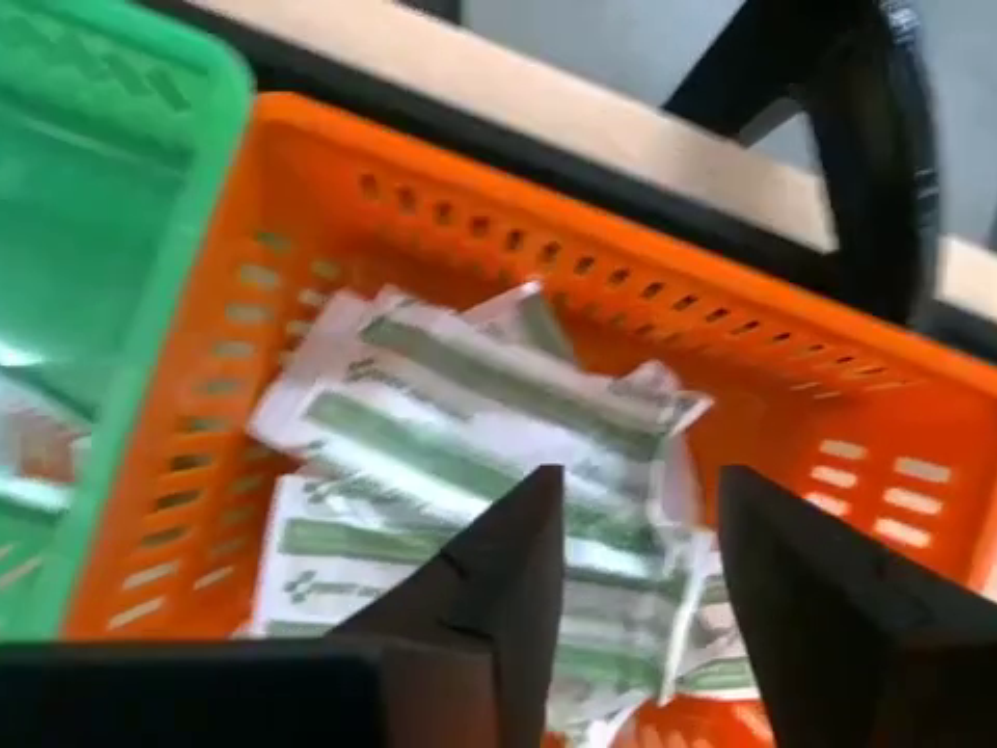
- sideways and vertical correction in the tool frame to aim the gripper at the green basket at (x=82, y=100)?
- 11 cm left / 6 cm up
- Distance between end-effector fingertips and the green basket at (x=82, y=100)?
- approx. 13 cm
